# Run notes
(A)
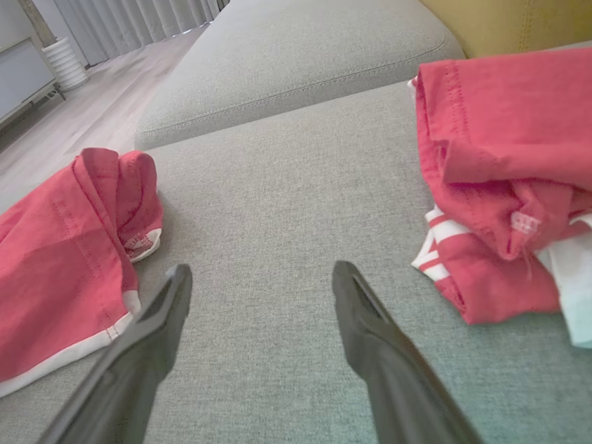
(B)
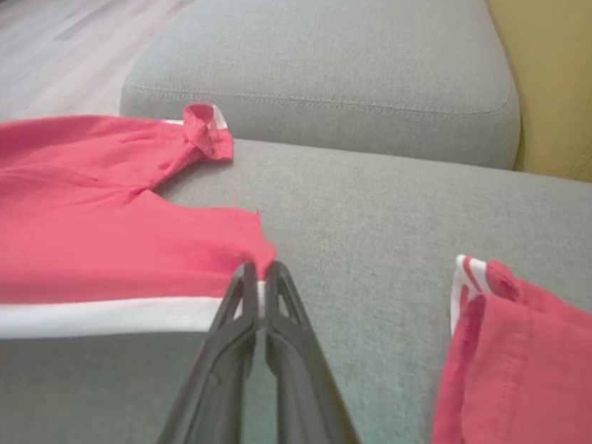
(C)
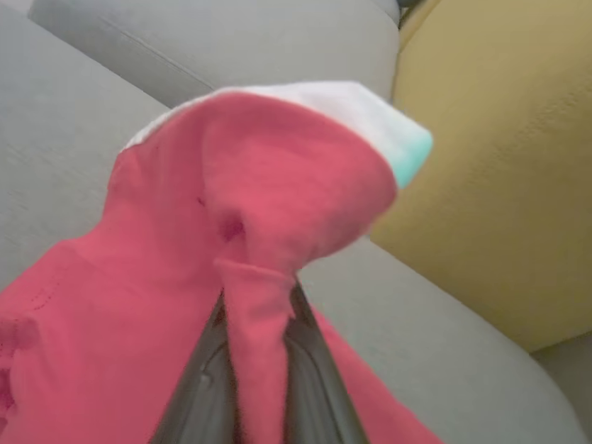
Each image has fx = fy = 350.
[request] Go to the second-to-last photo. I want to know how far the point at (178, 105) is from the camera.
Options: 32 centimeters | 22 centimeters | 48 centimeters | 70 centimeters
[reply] 48 centimeters
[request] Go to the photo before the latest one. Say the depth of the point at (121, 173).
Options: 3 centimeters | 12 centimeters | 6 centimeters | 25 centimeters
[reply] 25 centimeters
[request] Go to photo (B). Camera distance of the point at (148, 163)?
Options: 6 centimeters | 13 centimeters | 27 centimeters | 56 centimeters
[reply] 27 centimeters
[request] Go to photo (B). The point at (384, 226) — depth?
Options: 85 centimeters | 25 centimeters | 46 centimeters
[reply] 25 centimeters
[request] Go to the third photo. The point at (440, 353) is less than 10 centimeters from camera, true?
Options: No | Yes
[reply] No
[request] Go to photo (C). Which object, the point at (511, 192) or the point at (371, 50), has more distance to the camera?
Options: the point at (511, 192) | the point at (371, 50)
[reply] the point at (371, 50)
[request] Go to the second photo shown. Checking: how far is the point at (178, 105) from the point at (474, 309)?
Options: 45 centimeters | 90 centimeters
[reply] 45 centimeters
